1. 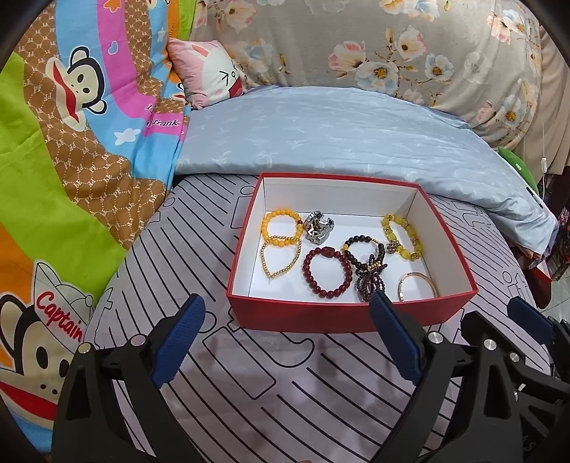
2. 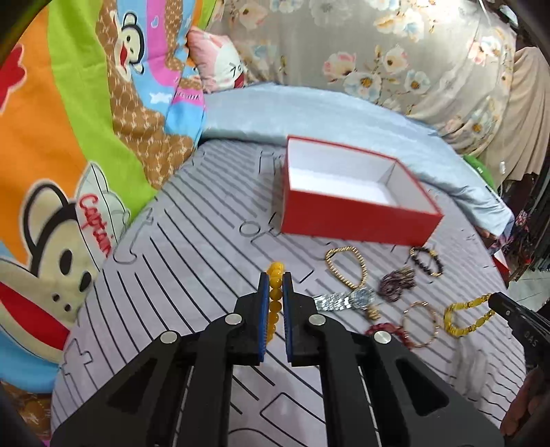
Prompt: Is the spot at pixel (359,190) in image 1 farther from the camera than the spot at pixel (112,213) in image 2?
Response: Yep

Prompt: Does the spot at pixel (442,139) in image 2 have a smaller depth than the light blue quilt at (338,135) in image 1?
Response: Nope

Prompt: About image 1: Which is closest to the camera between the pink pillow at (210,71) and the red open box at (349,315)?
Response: The red open box

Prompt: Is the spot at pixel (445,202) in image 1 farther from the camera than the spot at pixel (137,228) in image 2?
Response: Yep

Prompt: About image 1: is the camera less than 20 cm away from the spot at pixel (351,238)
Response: Nope

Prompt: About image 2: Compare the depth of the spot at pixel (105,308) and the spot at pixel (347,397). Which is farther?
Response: The spot at pixel (105,308)

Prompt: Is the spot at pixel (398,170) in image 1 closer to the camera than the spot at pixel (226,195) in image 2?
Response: Nope

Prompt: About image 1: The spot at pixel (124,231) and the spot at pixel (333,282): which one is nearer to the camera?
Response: The spot at pixel (333,282)

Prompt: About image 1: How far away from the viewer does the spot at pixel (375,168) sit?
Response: 35.5 cm

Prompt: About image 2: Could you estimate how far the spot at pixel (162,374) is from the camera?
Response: 4.2 cm

